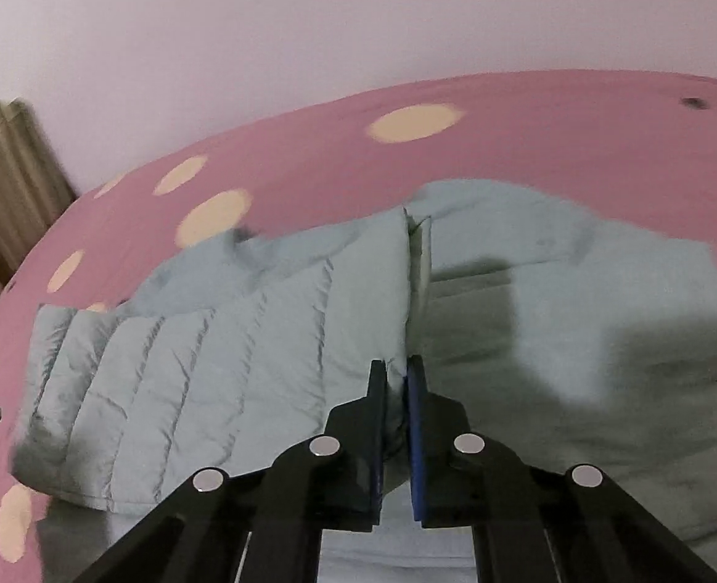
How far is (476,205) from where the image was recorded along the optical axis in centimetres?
25.6

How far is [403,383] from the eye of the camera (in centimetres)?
11.5

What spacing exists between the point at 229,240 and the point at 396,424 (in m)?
0.275

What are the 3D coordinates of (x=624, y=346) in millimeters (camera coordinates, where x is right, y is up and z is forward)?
(136, -30, 159)

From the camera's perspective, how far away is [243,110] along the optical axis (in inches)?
24.61

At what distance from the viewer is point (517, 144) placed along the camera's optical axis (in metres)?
0.324

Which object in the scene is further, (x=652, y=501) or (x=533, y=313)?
(x=533, y=313)

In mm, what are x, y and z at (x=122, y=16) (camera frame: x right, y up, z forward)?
(-486, 527, 485)

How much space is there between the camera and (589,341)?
16.9cm

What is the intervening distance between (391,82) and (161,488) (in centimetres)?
59.0

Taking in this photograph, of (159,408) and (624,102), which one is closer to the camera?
(159,408)

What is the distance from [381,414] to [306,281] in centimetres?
15.1

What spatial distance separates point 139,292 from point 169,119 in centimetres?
52.0

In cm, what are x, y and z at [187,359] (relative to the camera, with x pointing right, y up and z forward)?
(-11.2, -4.5, 22.6)

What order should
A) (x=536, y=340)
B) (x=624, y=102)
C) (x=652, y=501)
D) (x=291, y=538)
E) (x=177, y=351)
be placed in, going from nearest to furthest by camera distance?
(x=291, y=538) → (x=652, y=501) → (x=536, y=340) → (x=177, y=351) → (x=624, y=102)

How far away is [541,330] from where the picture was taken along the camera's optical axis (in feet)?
0.603

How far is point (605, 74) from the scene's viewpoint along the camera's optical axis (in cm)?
38.3

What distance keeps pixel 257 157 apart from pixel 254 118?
202mm

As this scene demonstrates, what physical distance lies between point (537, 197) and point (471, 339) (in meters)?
0.123

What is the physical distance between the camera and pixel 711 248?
162mm

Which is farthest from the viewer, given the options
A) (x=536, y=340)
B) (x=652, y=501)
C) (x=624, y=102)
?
(x=624, y=102)

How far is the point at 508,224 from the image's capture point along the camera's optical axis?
0.777 ft

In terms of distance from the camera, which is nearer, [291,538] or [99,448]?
[291,538]
